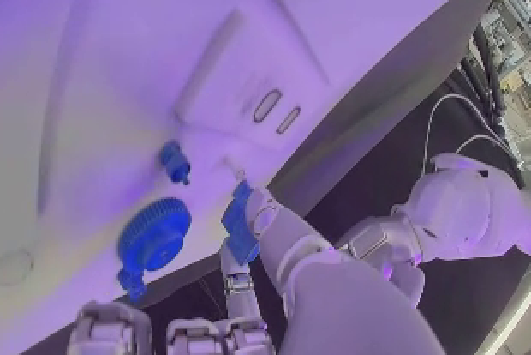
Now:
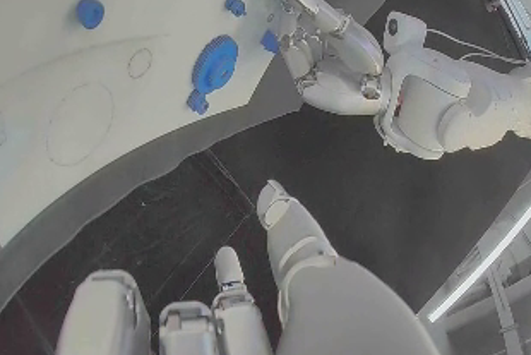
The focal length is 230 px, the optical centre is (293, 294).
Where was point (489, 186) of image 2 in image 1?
[475, 313]
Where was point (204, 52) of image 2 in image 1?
[129, 226]
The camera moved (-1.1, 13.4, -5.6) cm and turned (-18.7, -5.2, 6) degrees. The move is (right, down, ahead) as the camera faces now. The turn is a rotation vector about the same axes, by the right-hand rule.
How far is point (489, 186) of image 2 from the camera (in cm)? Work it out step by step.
Match in image 1: (475, 313)
Lens distortion: too large to triangulate
Estimated depth ≈ 90.5 cm
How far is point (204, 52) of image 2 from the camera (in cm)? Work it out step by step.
Match in image 1: (129, 226)
Lens distortion: too large to triangulate
Estimated depth ≈ 17.6 cm
